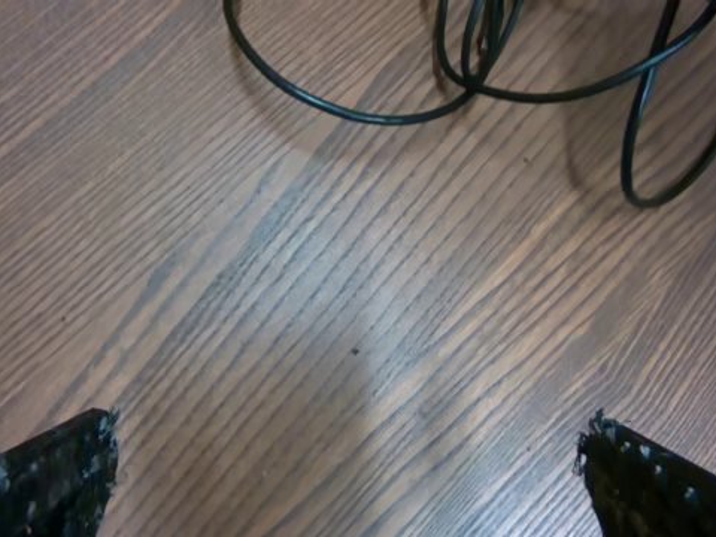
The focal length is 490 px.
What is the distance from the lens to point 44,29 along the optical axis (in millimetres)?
249

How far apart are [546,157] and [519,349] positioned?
105 mm

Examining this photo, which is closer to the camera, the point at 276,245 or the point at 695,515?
the point at 695,515

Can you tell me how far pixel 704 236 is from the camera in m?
0.26

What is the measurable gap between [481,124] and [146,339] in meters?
0.20

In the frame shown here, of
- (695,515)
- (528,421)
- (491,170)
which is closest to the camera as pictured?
(695,515)

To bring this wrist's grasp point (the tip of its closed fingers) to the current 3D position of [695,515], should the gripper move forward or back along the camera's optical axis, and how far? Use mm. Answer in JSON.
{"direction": "back", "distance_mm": 29}

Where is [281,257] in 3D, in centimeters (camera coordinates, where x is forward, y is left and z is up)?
(24.0, 3.8, 0.6)

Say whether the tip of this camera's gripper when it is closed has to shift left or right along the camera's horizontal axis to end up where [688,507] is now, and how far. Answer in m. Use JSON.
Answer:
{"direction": "right", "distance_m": 0.047}

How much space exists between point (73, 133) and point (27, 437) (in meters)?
0.15

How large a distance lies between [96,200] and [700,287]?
31.6 cm

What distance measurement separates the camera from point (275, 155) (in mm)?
249

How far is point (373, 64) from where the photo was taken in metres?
0.26

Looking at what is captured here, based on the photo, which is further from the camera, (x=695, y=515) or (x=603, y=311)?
(x=603, y=311)

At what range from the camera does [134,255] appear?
234mm

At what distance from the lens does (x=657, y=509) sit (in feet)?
0.24

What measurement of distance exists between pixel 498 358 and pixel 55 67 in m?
0.27

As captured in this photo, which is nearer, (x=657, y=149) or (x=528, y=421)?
(x=528, y=421)

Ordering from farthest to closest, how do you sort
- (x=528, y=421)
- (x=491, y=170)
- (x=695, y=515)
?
(x=491, y=170) → (x=528, y=421) → (x=695, y=515)

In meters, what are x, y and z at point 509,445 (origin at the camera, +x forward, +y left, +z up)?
(0.235, -0.074, -0.086)

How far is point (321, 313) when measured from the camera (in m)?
0.24

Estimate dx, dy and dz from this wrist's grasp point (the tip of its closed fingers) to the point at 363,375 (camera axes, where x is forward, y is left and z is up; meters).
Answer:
(0.139, -0.003, -0.018)

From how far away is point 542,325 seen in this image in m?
0.25

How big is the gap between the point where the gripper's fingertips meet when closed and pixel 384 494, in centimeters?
15.0

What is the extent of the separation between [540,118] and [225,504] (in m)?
0.25

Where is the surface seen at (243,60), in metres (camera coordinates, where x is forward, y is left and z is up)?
(0.256, 0.061, 0.110)

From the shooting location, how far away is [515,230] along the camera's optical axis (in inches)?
9.99
